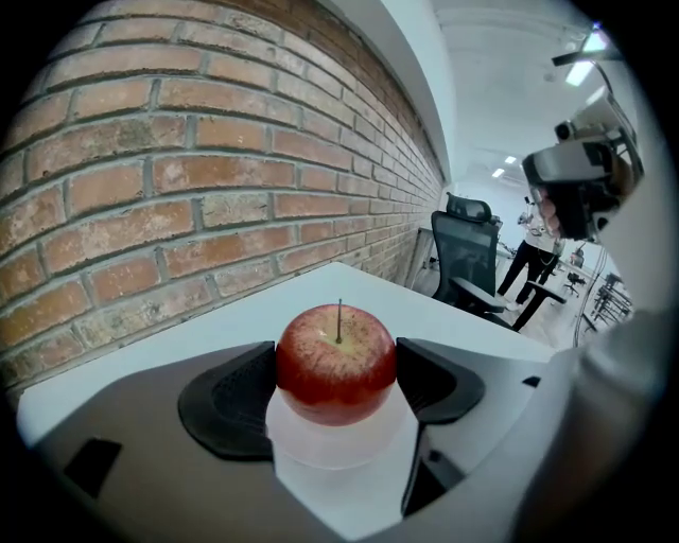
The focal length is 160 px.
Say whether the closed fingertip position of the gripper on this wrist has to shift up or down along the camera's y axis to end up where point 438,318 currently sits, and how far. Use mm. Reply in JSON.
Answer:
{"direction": "down", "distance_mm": 38}

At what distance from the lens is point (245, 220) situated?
235mm

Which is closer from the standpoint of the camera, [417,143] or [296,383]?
[296,383]

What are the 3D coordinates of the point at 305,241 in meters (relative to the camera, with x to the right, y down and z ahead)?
(-0.076, -0.062, 0.353)

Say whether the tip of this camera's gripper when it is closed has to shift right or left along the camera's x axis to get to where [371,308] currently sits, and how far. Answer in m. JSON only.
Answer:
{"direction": "right", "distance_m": 0.052}

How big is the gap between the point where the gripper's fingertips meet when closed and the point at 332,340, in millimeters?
42

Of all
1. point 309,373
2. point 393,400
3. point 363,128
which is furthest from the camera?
point 363,128

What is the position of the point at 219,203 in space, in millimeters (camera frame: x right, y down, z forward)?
(-175, -96, 193)

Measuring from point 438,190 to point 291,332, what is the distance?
2.565 metres

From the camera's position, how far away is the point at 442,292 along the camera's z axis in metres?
0.751

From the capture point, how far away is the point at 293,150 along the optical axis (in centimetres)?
25.3

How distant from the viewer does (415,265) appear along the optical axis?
1501mm

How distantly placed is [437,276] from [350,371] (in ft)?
9.065

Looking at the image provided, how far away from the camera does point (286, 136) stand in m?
0.232

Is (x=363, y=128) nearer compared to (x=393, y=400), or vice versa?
(x=393, y=400)

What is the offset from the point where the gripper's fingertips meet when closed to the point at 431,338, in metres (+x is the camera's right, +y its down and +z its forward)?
(0.135, 0.055, 0.105)

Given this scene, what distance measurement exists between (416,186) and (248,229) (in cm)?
106.7

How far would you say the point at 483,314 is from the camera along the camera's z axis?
15.21 inches

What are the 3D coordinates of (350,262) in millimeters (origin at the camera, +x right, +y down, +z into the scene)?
(41, -21, 540)

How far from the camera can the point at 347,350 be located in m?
0.070

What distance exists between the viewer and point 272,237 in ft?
0.932

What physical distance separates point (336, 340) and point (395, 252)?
928 mm

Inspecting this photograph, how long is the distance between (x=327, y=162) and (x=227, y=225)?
0.254m

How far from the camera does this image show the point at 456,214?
0.814 meters

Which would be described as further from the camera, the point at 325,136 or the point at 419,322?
the point at 325,136

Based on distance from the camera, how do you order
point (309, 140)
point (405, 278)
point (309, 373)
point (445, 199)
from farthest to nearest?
point (445, 199)
point (405, 278)
point (309, 140)
point (309, 373)

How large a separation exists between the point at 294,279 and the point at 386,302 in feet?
0.666
